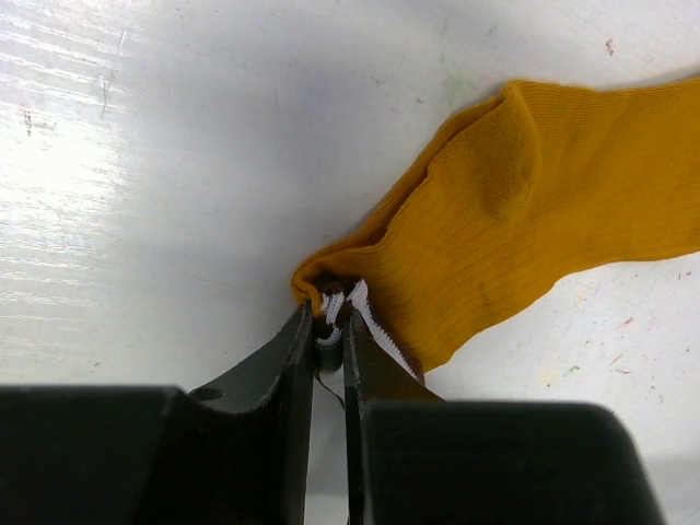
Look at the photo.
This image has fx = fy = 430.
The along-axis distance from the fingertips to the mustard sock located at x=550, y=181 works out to 0.05 meters.
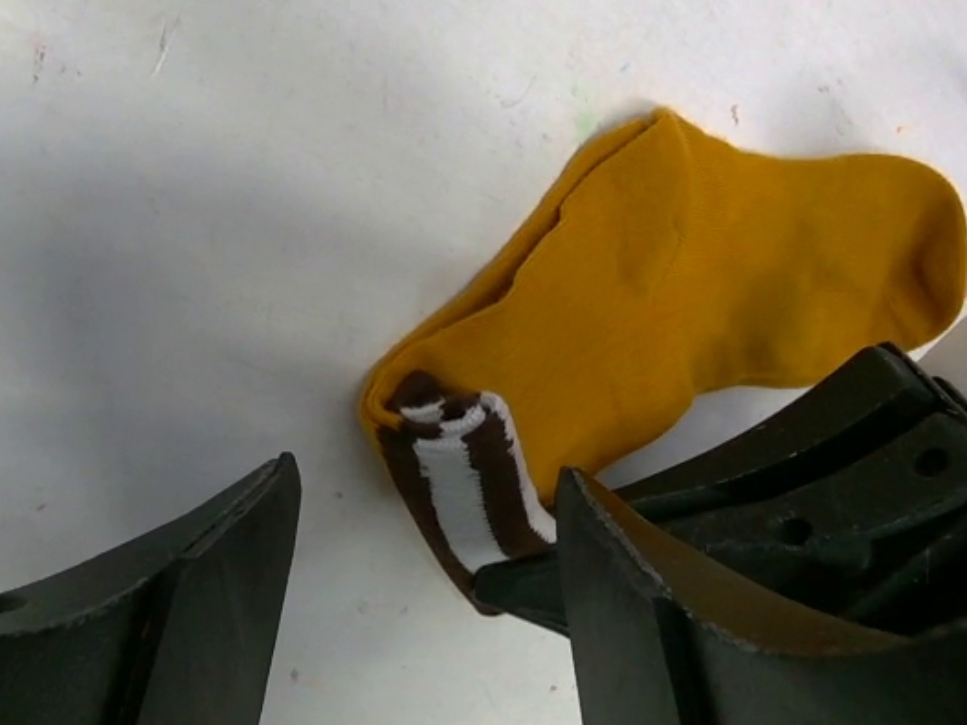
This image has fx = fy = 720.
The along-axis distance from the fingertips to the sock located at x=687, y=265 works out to 0.09 meters.
